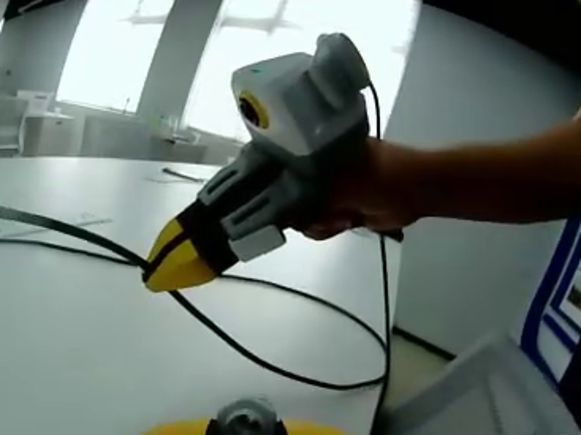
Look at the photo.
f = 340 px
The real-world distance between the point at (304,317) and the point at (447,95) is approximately 241.9 centimeters.
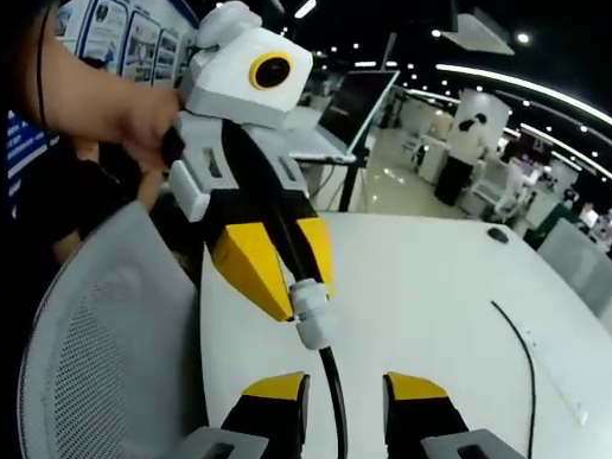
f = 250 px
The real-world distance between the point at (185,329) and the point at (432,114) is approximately 585.2 centimeters.
